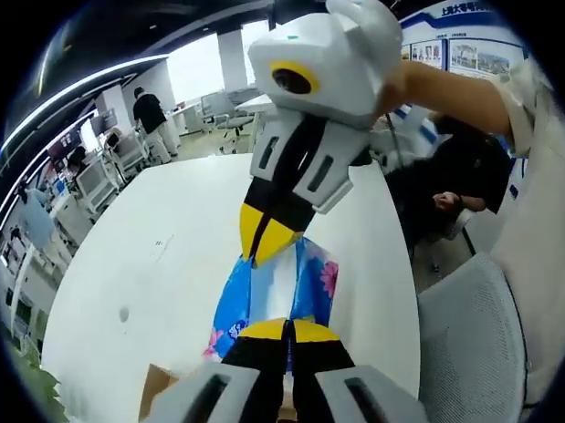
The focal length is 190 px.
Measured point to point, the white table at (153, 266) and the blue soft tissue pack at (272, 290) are 391 millimeters apart.
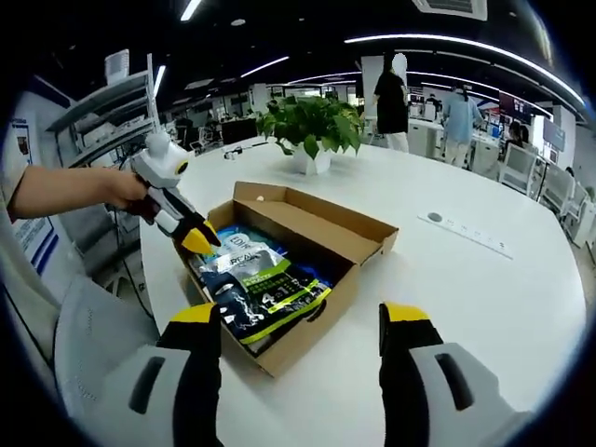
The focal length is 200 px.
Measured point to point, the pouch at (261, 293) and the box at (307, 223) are 183 millimeters apart.
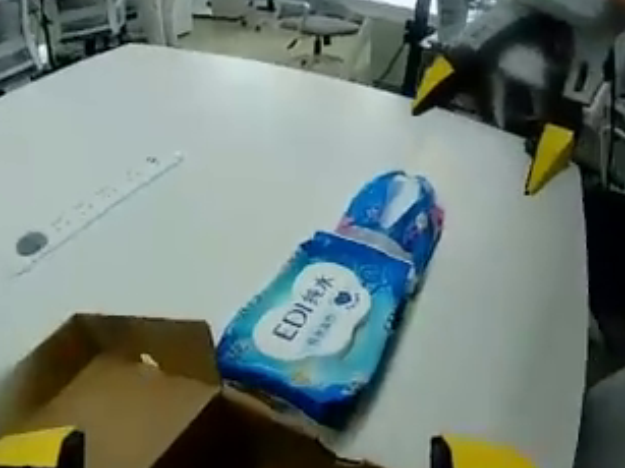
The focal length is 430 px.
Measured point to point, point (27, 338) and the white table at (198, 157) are 348 millimeters apart.
